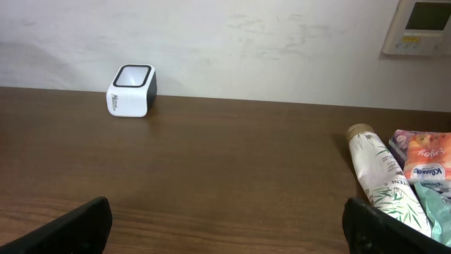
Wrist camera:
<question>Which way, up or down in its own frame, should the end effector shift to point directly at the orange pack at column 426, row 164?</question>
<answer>down</answer>
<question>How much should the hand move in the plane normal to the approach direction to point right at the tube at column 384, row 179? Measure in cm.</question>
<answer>right: 22.2 cm; down: 12.6 cm</answer>
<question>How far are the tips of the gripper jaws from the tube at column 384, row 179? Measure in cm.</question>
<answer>31.5 cm</answer>
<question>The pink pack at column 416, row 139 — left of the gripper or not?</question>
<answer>no</answer>
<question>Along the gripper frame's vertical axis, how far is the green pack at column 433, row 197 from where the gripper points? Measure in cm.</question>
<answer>down: 13.0 cm</answer>
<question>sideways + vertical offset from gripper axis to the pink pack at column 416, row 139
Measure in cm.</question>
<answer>right: 29.8 cm; down: 9.4 cm</answer>
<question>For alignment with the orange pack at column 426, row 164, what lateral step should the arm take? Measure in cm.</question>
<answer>right: 27.7 cm</answer>
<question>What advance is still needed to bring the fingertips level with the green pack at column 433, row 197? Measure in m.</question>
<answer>0.153 m</answer>
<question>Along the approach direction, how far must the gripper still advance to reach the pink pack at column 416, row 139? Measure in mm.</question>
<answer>243 mm</answer>
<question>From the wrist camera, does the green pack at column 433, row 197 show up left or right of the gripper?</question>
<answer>right</answer>
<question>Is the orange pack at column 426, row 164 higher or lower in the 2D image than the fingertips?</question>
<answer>higher</answer>
